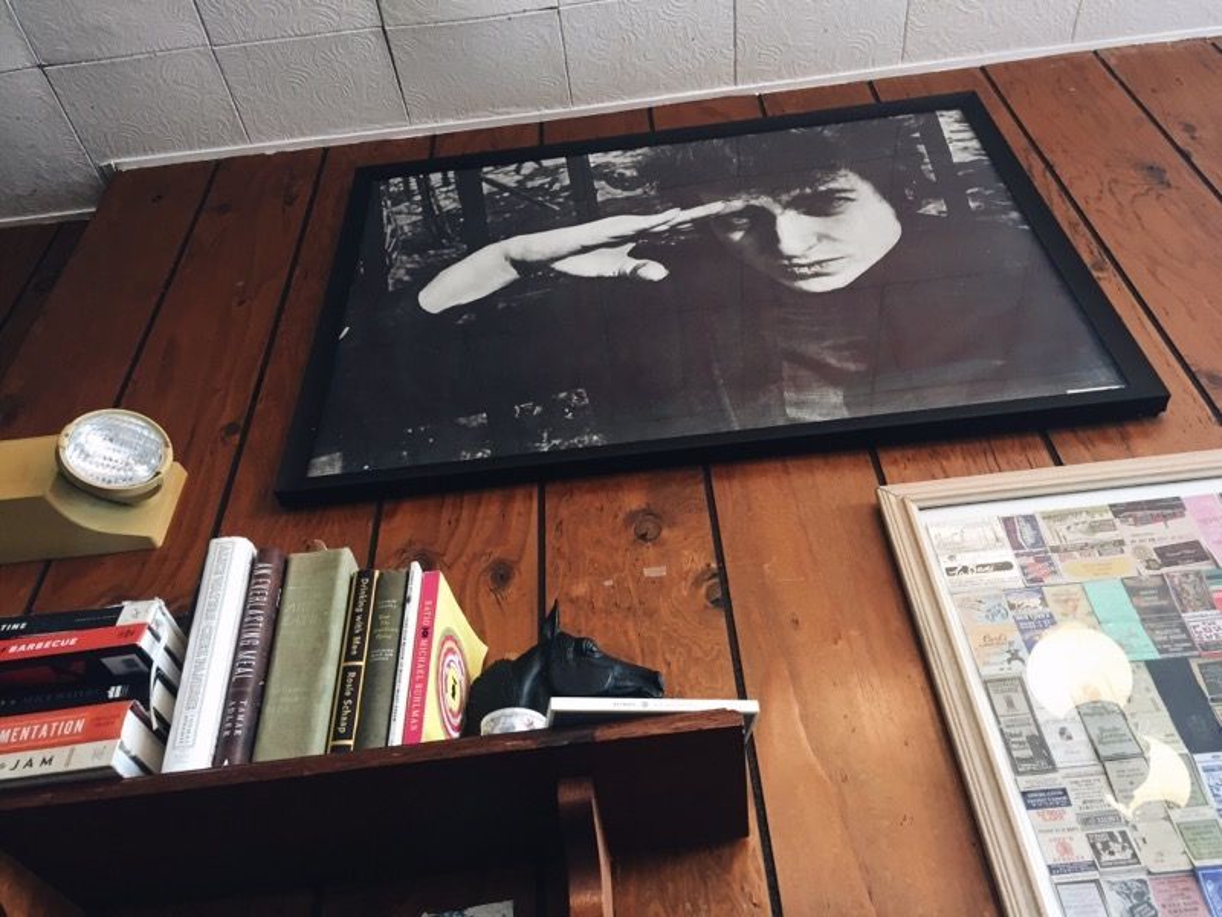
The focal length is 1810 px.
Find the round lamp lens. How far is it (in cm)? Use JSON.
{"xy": [115, 454], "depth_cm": 203.3}
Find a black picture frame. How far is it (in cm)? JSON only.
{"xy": [721, 442], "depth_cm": 205.8}
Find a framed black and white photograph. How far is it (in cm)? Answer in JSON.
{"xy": [700, 303], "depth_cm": 221.1}
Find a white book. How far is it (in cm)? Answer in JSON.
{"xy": [208, 654], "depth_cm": 175.9}
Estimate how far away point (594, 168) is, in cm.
244.8
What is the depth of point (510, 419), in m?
2.12
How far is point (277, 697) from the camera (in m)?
1.75
